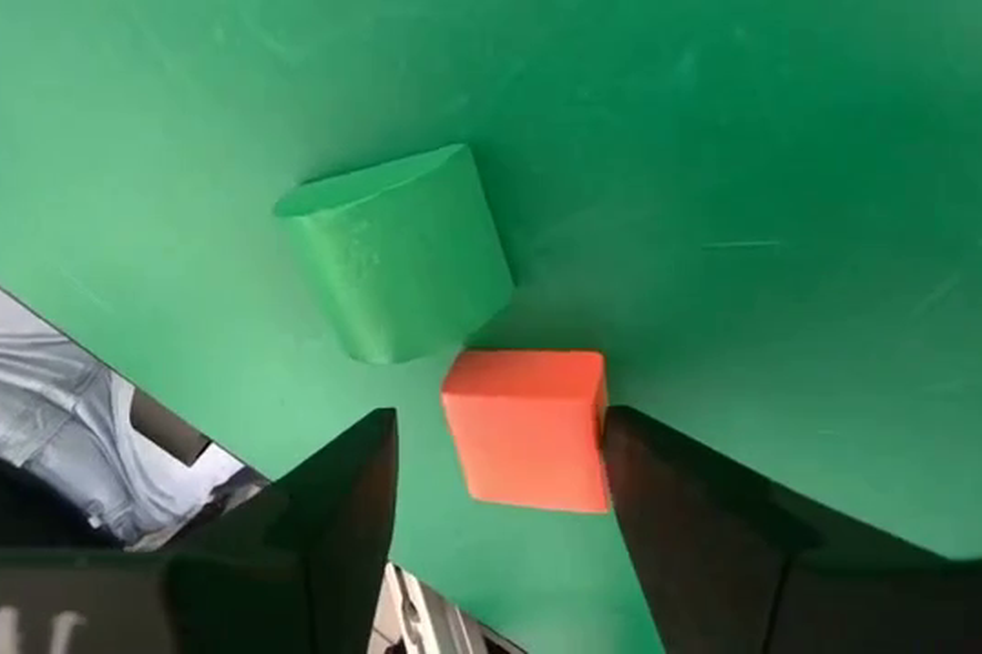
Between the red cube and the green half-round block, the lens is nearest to the green half-round block.
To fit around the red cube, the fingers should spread 3 centimeters.
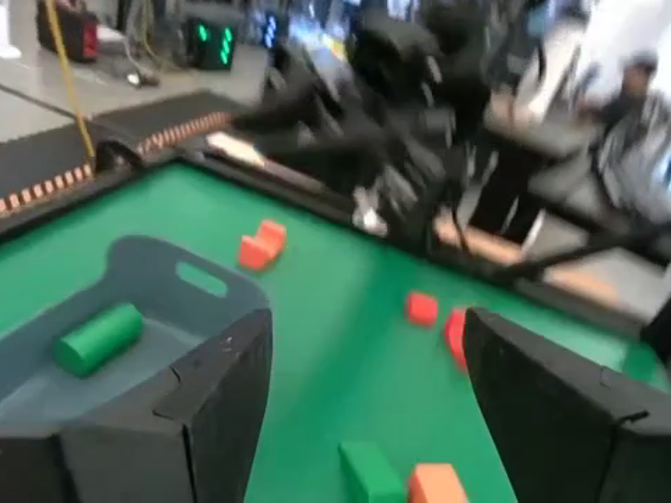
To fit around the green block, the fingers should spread 3 centimeters.
